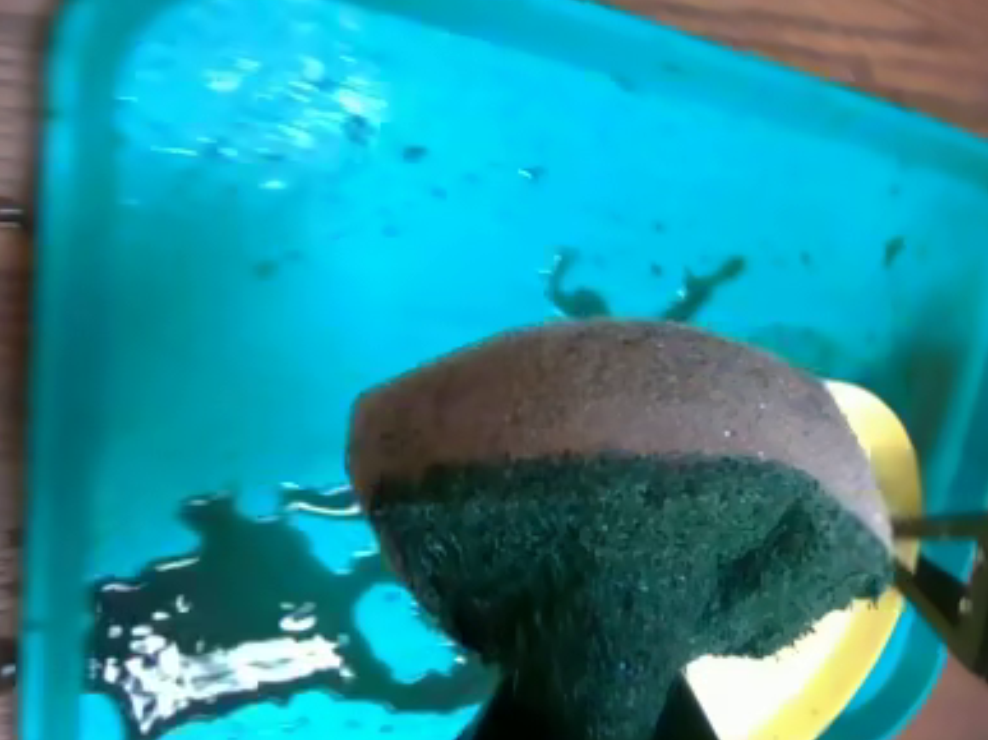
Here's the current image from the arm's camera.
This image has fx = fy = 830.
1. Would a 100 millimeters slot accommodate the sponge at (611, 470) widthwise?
yep
